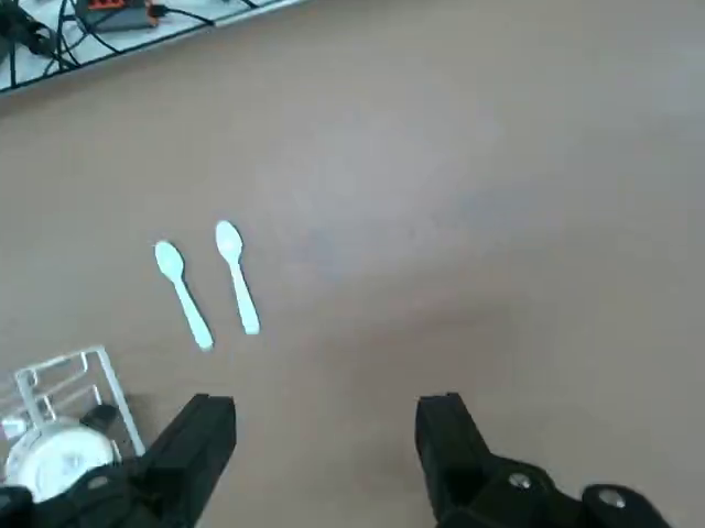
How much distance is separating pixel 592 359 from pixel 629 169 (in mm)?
252

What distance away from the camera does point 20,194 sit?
0.581 metres

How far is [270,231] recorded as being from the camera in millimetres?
572

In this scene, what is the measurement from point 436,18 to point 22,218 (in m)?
0.618

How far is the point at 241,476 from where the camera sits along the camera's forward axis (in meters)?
0.608

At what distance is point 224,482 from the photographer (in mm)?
612

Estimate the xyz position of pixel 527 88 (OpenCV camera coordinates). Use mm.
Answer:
(217, -229, 537)

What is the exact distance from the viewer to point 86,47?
0.557 meters

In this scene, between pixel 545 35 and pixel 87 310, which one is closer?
pixel 545 35

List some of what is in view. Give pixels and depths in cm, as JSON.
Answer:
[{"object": "blue spoon", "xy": [237, 275], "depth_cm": 57.9}]

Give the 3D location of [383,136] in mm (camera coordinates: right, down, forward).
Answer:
(36, -171, 553)

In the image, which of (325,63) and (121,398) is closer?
(325,63)

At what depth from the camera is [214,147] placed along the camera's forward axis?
0.564 meters

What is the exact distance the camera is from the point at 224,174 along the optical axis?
0.567 metres

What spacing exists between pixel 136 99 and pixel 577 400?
719 mm

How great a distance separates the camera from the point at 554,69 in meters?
0.533

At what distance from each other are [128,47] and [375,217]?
1.296 feet
